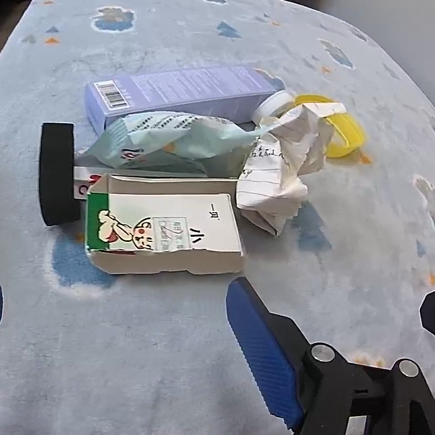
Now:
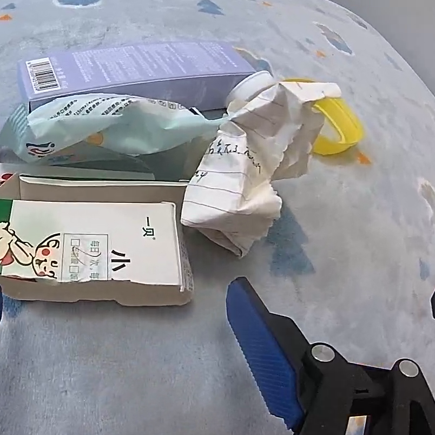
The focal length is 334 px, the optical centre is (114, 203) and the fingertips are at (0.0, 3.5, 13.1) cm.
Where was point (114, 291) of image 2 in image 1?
[191, 260]
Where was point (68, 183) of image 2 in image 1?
[149, 180]
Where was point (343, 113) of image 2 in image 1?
[348, 124]
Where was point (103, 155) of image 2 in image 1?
[167, 159]
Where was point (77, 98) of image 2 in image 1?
[150, 115]
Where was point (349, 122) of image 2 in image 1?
[352, 129]
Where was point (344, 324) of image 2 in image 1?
[359, 288]
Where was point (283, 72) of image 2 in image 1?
[295, 89]
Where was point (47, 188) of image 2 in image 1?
[135, 184]
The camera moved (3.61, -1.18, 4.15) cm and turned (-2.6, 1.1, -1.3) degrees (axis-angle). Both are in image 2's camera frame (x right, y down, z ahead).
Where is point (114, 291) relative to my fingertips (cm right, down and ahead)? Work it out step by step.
Match in image 1: (191, 260)
Lens distortion: small
Corrected for the turn = (191, 260) rotated by (2.6, -1.1, 1.3) degrees = (183, 246)
Shift in x = 183 − 114 = 69 px
Pixels from centre = 183 − 114 = 69 px
Depth = (focal length × move right − pixels from centre × move ahead) ÷ shift = (334 × 3.61 − 69 × 4.15) ÷ 69 = (1205.74 − 286.35) ÷ 69 = 919.39 ÷ 69 = 13.3 cm
Right of the camera = (x − centre x) × depth ÷ focal length = (114 − 114) × 13.3 ÷ 334 = 0.0 cm
Down from the camera = (y − centre y) × depth ÷ focal length = (291 − 203) × 13.3 ÷ 334 = 3.5 cm
Offset = (right, down, depth) − fingertips = (0.0, 3.5, 13.3) − (0.0, 3.5, 13.1) = (0.0, 0.0, 0.2) cm
Would the fingertips close on that exact spot? yes
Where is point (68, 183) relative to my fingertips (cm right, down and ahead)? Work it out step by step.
Match in image 1: (149, 180)
Lens distortion: small
Corrected for the turn = (149, 180) rotated by (2.6, -1.1, 1.3) degrees = (143, 166)
Shift in x = 143 − 68 = 75 px
Pixels from centre = 143 − 114 = 29 px
Depth = (focal length × move right − pixels from centre × move ahead) ÷ shift = (334 × 3.61 − 29 × 4.15) ÷ 75 = (1205.74 − 120.35) ÷ 75 = 1085.39 ÷ 75 = 14.5 cm
Right of the camera = (x − centre x) × depth ÷ focal length = (68 − 114) × 14.5 ÷ 334 = -2.0 cm
Down from the camera = (y − centre y) × depth ÷ focal length = (183 − 203) × 14.5 ÷ 334 = -0.9 cm
Offset = (right, down, depth) − fingertips = (-2.0, -0.9, 14.5) − (0.0, 3.5, 13.1) = (-2.0, -4.4, 1.4) cm
Would the fingertips close on that exact spot? no
